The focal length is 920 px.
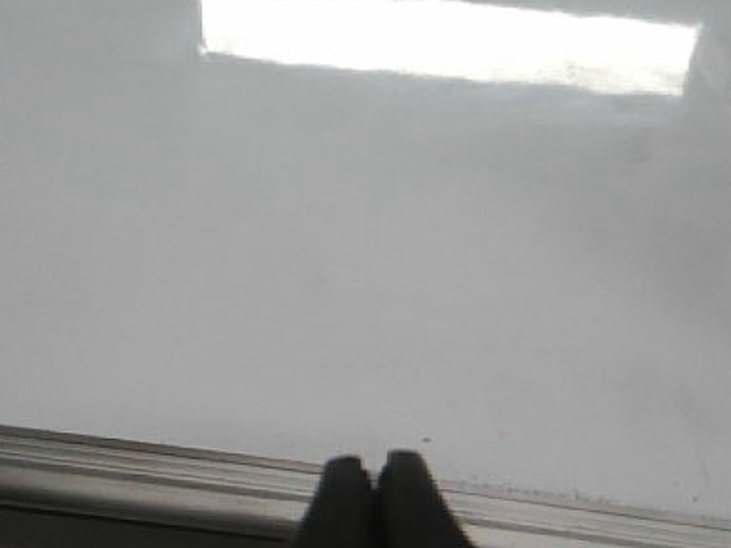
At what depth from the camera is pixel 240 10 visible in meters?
0.310

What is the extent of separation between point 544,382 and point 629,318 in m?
0.034

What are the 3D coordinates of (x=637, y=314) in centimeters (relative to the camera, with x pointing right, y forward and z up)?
(8.5, 28.8, -1.3)

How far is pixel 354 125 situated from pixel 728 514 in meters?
0.165

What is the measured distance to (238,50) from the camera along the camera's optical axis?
30.7 cm

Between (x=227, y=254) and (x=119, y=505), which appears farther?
(x=227, y=254)

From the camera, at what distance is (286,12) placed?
0.310m

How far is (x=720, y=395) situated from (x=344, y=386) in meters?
0.115

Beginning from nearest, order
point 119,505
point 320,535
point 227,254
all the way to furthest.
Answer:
point 320,535 < point 119,505 < point 227,254

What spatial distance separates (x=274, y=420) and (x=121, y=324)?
0.056 m

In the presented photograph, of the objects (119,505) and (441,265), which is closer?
(119,505)

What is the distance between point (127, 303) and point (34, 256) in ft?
0.107

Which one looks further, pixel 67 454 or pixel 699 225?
pixel 699 225

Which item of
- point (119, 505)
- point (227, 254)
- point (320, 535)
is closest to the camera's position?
point (320, 535)

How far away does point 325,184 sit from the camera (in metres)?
0.296

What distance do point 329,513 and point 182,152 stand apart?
21.8cm

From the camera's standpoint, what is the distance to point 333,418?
0.279 m

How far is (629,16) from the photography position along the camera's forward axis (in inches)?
12.34

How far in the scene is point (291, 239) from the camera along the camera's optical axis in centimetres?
29.2

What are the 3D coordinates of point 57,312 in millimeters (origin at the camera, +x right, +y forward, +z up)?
(-94, 284, -12)

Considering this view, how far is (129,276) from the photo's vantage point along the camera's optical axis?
28.7 centimetres

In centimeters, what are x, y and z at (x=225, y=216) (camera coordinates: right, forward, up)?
(-4.4, 29.3, 1.8)

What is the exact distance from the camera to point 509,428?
0.279 meters
